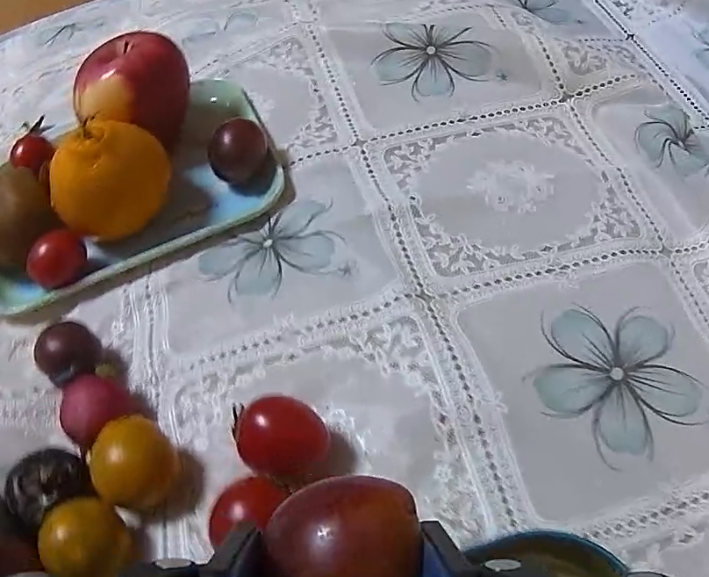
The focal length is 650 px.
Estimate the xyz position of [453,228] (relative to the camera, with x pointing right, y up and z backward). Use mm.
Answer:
(50, 31, -328)

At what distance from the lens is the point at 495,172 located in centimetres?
35.2

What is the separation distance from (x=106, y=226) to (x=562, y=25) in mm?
385

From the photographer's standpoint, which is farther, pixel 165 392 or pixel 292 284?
pixel 292 284

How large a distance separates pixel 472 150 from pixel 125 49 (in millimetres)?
215

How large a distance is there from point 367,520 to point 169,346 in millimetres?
205

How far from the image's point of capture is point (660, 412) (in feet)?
0.822

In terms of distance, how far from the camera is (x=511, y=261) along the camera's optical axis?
31.1cm

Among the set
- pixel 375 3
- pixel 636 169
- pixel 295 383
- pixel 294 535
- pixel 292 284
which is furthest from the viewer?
pixel 375 3

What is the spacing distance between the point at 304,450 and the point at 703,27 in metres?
0.449

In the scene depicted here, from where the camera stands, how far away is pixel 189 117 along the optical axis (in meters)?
0.415

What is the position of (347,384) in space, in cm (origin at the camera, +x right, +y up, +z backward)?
(-0.3, -4.0, -27.6)

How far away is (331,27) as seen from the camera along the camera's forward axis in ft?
1.409

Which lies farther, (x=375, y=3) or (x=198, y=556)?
(x=375, y=3)

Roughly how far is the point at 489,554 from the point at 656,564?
0.250 feet

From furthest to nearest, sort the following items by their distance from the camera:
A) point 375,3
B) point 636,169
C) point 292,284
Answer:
point 375,3
point 636,169
point 292,284

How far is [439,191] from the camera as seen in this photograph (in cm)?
34.6

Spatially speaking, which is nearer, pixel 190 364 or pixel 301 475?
pixel 301 475

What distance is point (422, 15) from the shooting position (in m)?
0.427

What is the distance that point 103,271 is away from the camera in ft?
1.104

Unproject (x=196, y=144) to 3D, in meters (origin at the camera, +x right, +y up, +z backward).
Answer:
(-0.099, 0.093, -0.401)

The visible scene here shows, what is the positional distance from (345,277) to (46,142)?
0.235 meters

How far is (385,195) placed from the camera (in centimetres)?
34.9
